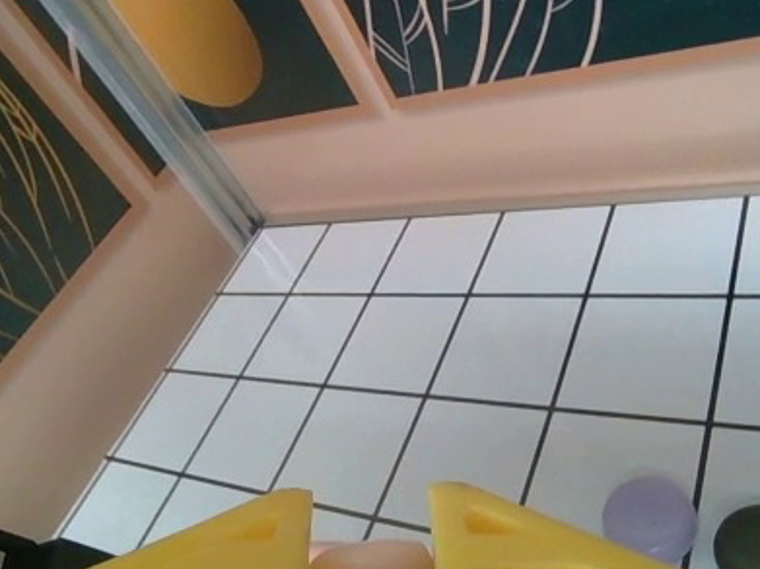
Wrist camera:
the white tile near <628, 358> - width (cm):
9.1
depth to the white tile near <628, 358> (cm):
51.6
